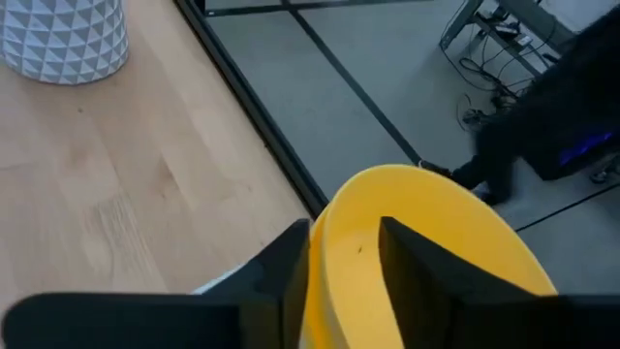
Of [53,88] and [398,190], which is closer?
[398,190]

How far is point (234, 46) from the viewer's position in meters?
1.735

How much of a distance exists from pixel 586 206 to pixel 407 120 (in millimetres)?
1257

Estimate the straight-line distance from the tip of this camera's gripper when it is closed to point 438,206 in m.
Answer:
0.091

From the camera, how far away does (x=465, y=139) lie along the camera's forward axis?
189.7 centimetres

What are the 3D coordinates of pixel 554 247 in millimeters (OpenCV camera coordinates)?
(1290, 379, 1650)

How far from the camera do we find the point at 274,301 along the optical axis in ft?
0.178

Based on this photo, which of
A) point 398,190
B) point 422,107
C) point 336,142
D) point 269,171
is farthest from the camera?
point 422,107

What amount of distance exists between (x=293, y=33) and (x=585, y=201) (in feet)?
6.903

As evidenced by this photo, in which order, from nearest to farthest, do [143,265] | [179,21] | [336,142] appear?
[143,265] → [179,21] → [336,142]

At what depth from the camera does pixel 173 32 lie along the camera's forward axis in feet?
1.444

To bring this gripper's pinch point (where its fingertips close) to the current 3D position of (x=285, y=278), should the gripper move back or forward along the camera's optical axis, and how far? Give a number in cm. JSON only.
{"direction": "back", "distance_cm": 4.5}

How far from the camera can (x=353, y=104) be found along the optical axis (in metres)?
1.763

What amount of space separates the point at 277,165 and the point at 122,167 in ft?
0.533

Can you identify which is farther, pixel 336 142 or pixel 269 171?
pixel 336 142

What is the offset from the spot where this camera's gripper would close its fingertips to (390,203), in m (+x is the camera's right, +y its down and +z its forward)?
(0.034, -0.004, 0.066)

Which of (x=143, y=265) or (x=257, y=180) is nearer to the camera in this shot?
(x=143, y=265)

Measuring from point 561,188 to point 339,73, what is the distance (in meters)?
1.555

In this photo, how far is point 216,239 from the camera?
308 millimetres

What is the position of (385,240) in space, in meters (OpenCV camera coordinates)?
(0.023, 0.020, 0.098)

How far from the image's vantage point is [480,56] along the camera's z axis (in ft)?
7.870

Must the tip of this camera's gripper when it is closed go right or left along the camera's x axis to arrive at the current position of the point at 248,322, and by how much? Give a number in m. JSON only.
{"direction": "left", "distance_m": 0.018}

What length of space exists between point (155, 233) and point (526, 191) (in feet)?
6.816

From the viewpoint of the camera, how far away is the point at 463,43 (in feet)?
8.261

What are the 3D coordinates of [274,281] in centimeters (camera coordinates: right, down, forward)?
(-0.7, 2.1, 6.3)

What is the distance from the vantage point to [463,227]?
0.175 metres

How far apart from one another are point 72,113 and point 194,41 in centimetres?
18.9
